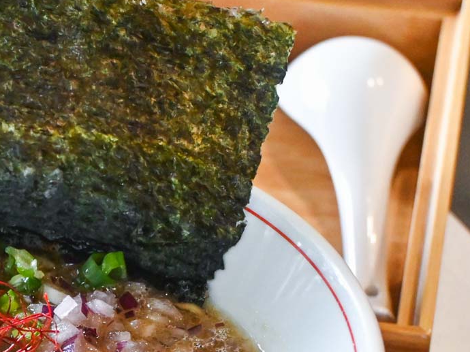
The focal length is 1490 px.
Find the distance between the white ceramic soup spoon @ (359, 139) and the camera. 0.567 meters
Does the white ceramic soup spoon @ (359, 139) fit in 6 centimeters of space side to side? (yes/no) yes
